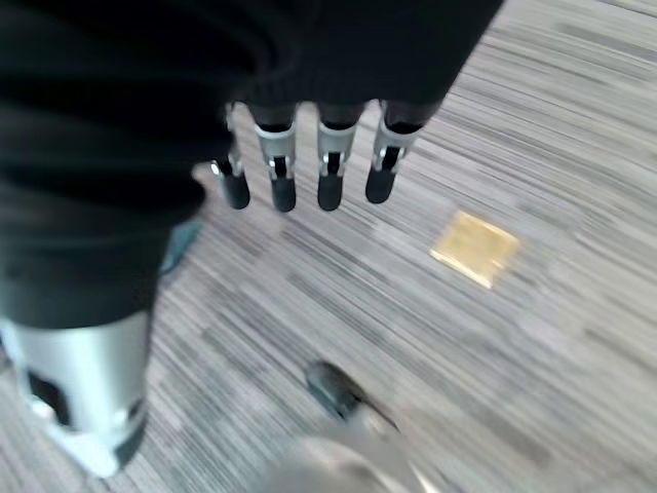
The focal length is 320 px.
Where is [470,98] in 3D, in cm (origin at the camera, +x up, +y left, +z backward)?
(36.7, -35.2, -72.7)

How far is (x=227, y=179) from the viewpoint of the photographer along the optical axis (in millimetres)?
156

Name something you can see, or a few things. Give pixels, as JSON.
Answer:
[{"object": "small yellow tile", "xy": [474, 250]}]

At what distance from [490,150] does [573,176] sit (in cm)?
15.7

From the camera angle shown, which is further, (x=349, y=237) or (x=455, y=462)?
(x=349, y=237)

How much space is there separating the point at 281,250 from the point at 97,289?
2.124 ft

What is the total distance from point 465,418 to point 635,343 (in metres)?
0.300

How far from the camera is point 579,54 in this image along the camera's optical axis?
0.706 meters

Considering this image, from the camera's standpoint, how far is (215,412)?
0.626 m

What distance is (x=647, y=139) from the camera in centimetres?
61.5

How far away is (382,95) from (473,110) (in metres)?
0.774

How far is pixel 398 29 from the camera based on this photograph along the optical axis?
6.6cm

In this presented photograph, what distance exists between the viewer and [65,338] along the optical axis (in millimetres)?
62

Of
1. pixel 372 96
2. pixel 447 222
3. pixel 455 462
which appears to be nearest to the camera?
pixel 372 96

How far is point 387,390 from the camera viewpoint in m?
0.575

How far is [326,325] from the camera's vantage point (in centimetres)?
63.3

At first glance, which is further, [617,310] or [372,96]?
[617,310]

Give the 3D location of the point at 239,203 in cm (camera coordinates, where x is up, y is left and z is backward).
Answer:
(3.2, 4.0, -17.6)
